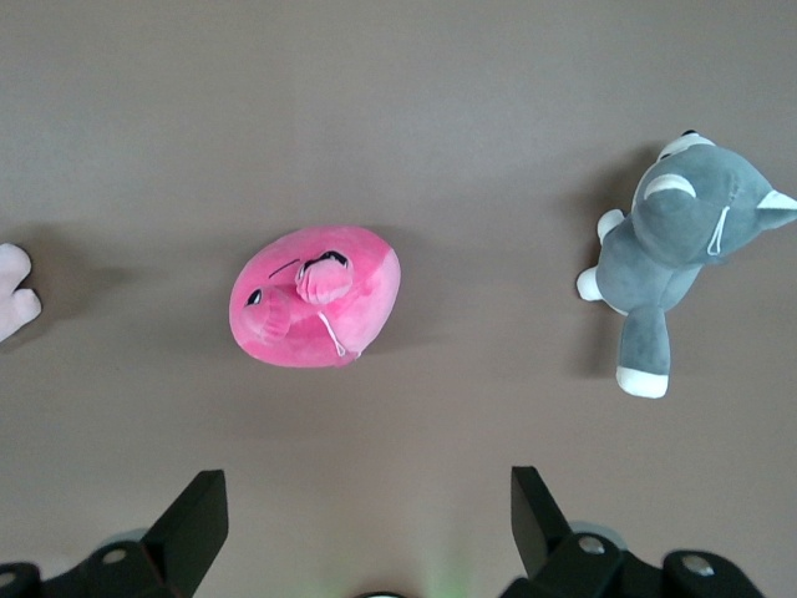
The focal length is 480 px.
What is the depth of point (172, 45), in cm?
52.4
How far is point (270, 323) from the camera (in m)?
0.40
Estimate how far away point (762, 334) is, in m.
0.61
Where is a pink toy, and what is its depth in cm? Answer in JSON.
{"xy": [314, 298], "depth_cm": 40.8}
